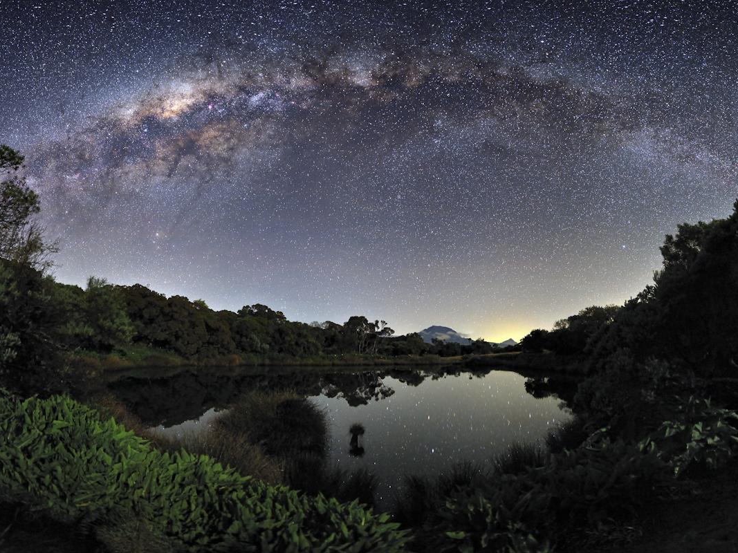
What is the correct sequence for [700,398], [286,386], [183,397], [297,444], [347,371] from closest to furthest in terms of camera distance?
1. [700,398]
2. [297,444]
3. [183,397]
4. [286,386]
5. [347,371]

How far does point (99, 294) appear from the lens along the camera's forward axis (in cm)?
5807

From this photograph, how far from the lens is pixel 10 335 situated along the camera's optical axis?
1068 cm

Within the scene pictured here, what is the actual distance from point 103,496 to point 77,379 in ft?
31.1

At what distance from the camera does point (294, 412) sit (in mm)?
19939

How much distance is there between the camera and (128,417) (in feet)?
52.8

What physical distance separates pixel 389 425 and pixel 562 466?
15.3 metres

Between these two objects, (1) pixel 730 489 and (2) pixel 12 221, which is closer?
(1) pixel 730 489

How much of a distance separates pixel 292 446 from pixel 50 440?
11.5m

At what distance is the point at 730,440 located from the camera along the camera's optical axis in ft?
28.9

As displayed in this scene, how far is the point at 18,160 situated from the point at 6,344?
12993 millimetres

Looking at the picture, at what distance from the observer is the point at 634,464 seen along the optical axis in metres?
7.43

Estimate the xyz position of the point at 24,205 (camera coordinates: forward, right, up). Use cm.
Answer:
(2022, -1496, 308)

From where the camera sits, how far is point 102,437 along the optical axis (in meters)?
6.38

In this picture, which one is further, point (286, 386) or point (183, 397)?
point (286, 386)

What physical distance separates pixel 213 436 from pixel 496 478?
28.5 feet

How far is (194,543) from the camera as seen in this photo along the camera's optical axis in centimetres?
507

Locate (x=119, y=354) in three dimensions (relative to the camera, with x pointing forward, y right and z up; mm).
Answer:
(60802, -32883, -10409)

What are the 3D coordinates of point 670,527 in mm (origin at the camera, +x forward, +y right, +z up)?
(6567, 4548, -3781)

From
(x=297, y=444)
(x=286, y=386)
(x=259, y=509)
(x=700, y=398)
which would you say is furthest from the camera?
(x=286, y=386)

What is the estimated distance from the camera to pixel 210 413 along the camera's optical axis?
25134mm

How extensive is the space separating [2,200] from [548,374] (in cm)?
6886

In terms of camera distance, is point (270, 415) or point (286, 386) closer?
point (270, 415)
